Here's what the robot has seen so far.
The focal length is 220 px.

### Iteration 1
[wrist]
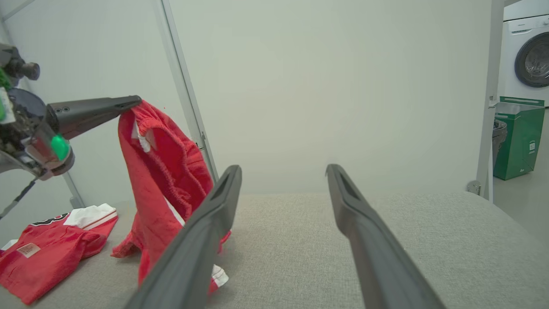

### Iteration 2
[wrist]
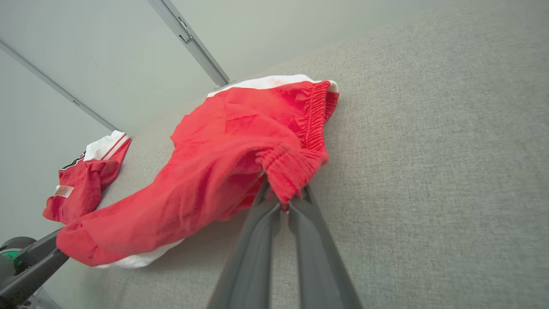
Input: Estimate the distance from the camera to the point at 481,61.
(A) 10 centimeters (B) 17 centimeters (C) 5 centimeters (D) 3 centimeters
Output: (B)
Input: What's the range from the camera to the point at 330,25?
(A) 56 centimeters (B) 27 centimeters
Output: (A)
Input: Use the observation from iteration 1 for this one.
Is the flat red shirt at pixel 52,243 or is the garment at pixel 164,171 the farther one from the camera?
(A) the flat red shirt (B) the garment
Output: (A)
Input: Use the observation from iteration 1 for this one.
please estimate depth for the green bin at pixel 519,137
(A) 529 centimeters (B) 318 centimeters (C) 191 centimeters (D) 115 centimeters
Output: (D)
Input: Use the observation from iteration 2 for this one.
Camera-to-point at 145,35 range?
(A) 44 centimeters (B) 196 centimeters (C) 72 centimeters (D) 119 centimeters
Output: (C)
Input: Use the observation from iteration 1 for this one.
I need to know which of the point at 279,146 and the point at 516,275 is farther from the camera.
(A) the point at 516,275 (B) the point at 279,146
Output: (B)
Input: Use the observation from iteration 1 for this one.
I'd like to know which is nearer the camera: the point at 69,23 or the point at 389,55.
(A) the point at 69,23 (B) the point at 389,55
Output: (B)
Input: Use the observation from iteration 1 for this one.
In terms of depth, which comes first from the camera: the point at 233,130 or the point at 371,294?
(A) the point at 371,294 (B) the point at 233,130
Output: (A)
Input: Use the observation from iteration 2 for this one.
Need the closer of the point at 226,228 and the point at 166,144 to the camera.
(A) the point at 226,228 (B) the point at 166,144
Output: (A)
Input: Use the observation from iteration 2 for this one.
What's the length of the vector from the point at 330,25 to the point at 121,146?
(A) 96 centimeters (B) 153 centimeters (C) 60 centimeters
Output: (C)
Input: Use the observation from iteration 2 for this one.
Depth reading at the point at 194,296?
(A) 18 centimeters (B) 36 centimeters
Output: (A)
